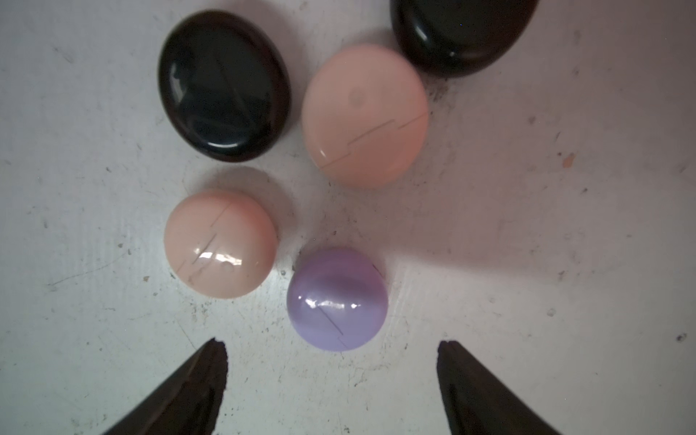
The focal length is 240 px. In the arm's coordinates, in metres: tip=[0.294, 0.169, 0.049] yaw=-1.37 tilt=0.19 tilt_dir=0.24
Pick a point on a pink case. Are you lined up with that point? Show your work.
Pink case: pixel (223, 244)
Where the gripper would land: (339, 322)
Offset right in the picture ≈ -0.050 m
Offset up in the picture ≈ 0.035 m
Picture right, in the arm's axes = (cos(yaw), sin(yaw)) = (cos(-1.37), sin(-1.37)) = (0.199, -0.980)
Picture up, in the arm's axes = (-sin(yaw), cos(yaw)) = (0.980, 0.199)
Move = offset right × picture right + offset up × picture up = -0.050 × (0.199, -0.980) + 0.035 × (0.980, 0.199) = (0.024, 0.056) m
Goal = tip + move = (0.294, 0.169) + (0.024, 0.056) = (0.318, 0.225) m
Length of the move = √(0.024² + 0.056²) = 0.061 m
Lined up (within 0.02 m)? 0.061 ≥ 0.02, so no
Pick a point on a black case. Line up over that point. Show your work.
Black case: pixel (224, 86)
Where the gripper would land: (339, 322)
Offset right in the picture ≈ -0.043 m
Offset up in the picture ≈ 0.093 m
Picture right, in the arm's axes = (cos(yaw), sin(yaw)) = (cos(-1.37), sin(-1.37)) = (0.199, -0.980)
Picture up, in the arm's axes = (-sin(yaw), cos(yaw)) = (0.980, 0.199)
Move = offset right × picture right + offset up × picture up = -0.043 × (0.199, -0.980) + 0.093 × (0.980, 0.199) = (0.083, 0.061) m
Goal = tip + move = (0.294, 0.169) + (0.083, 0.061) = (0.377, 0.230) m
Length of the move = √(0.083² + 0.061²) = 0.103 m
Lined up already (within 0.02 m)? 0.103 ≥ 0.02, so no
